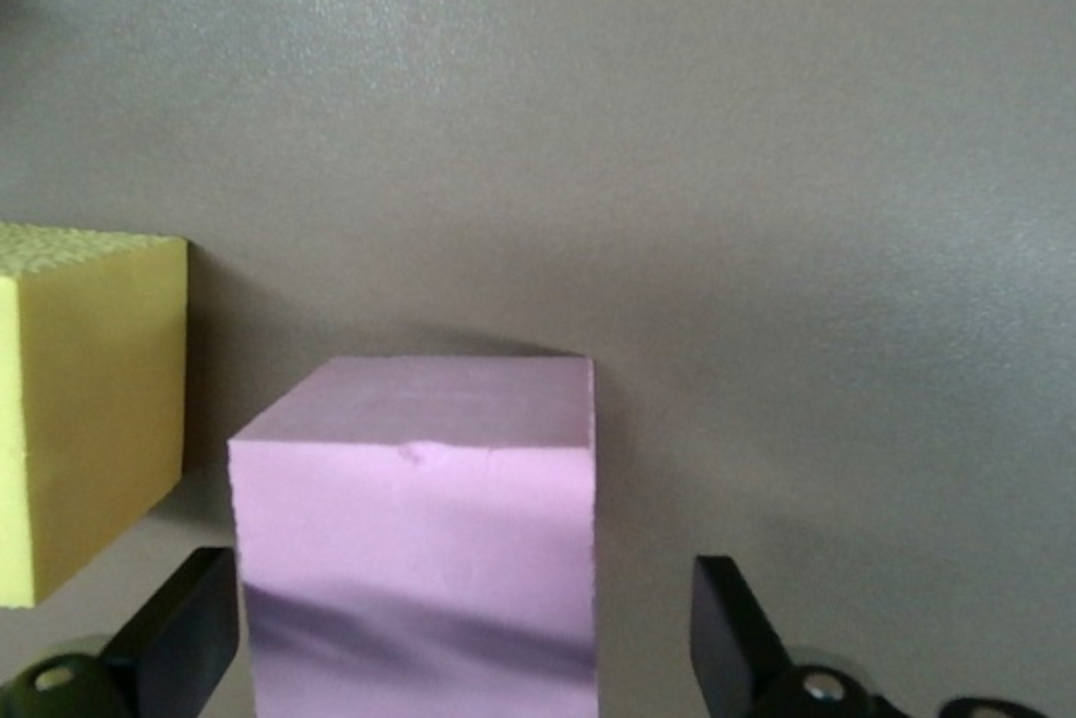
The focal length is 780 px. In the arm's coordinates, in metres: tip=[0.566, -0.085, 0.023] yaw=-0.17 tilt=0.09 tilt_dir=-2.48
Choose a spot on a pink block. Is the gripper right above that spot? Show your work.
Pink block: at (419, 603)
Where the gripper would land: (465, 593)
Error right in the image ≈ -0.004 m
Error up in the image ≈ 0.015 m
Image right, in the arm's axes = (cos(yaw), sin(yaw)) = (cos(-0.17), sin(-0.17)) = (0.986, -0.169)
Image up, in the arm's axes = (-sin(yaw), cos(yaw)) = (0.169, 0.986)
Move = error right × image right + error up × image up = -0.004 × (0.986, -0.169) + 0.015 × (0.169, 0.986) = (-0.001, 0.015) m
Target = tip + move = (0.566, -0.085) + (-0.001, 0.015) = (0.565, -0.070) m
Distance to move = √((-0.001)² + 0.015²) = 0.015 m
Lined up (within 0.02 m)? 0.015 < 0.02, so yes
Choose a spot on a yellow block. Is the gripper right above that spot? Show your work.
Yellow block: at (19, 405)
Where the gripper would land: (465, 593)
Error right in the image ≈ -0.073 m
Error up in the image ≈ 0.049 m
Image right, in the arm's axes = (cos(yaw), sin(yaw)) = (cos(-0.17), sin(-0.17)) = (0.986, -0.169)
Image up, in the arm's axes = (-sin(yaw), cos(yaw)) = (0.169, 0.986)
Move = error right × image right + error up × image up = -0.073 × (0.986, -0.169) + 0.049 × (0.169, 0.986) = (-0.064, 0.061) m
Target = tip + move = (0.566, -0.085) + (-0.064, 0.061) = (0.502, -0.024) m
Distance to move = √((-0.064)² + 0.061²) = 0.088 m
Lined up (within 0.02 m)? 0.088 ≥ 0.02, so no
